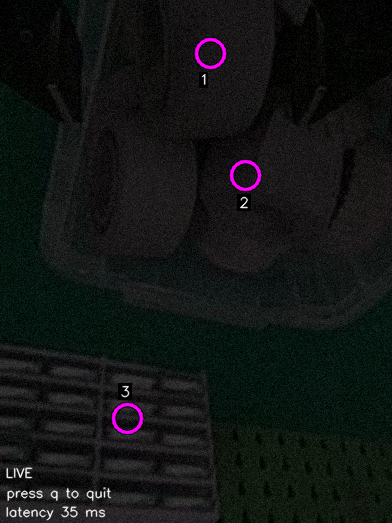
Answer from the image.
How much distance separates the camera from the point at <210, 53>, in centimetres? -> 23.2 cm.
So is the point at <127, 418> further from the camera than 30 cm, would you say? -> Yes.
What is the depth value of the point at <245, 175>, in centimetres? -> 27.9 cm.
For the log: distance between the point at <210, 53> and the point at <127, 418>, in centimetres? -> 49.1 cm.
